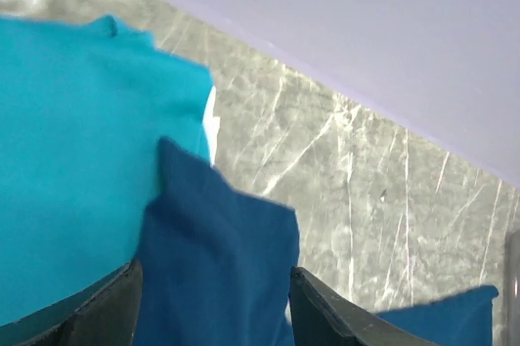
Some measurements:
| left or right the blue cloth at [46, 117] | left |
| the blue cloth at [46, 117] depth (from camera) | 21.1 cm |
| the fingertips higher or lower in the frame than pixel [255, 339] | higher |
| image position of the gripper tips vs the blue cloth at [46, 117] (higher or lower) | lower |
